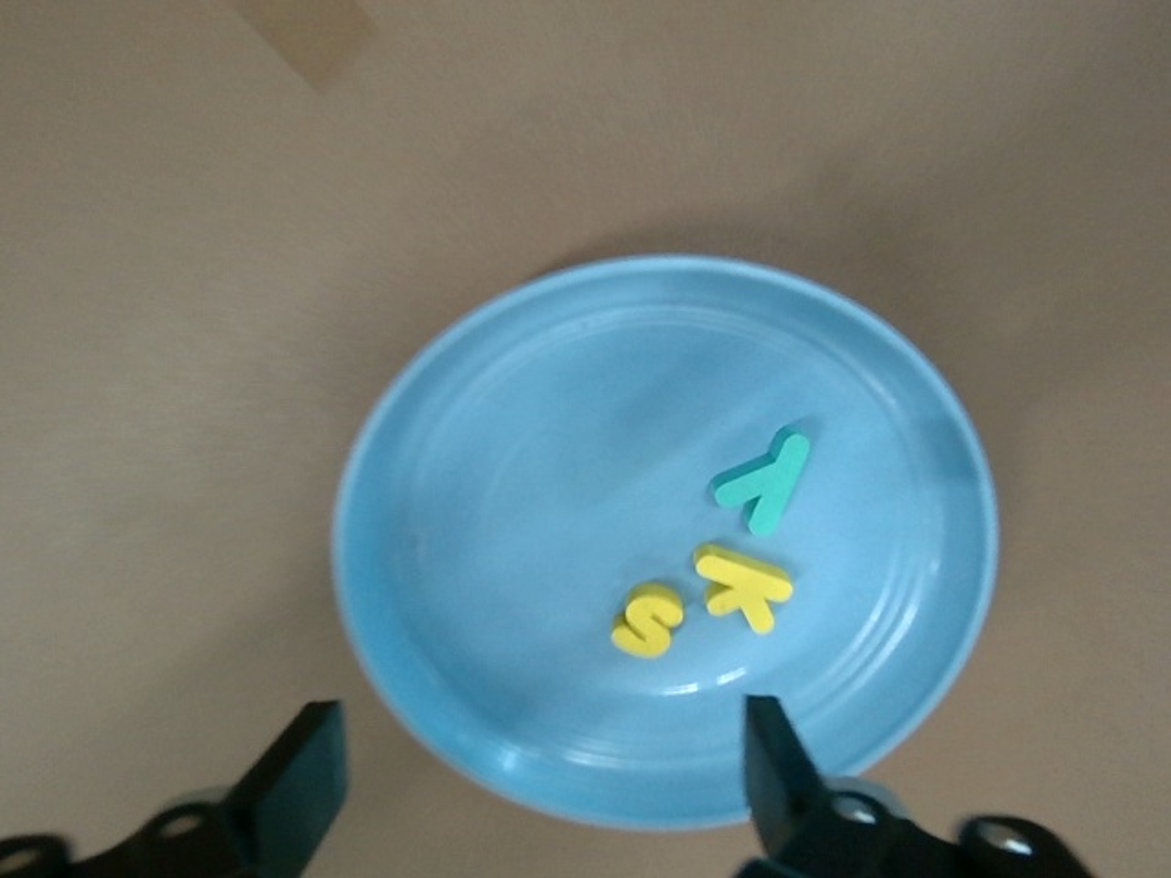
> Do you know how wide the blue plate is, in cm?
19.5 centimeters
